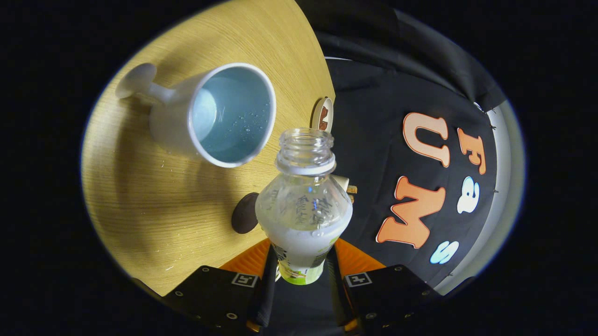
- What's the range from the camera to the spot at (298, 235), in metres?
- 0.076 m
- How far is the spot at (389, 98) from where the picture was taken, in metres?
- 0.662 m
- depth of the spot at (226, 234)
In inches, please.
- 9.4 in
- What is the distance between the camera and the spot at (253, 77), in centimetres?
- 7.5 cm
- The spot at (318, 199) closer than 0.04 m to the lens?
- no
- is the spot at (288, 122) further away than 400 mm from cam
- no
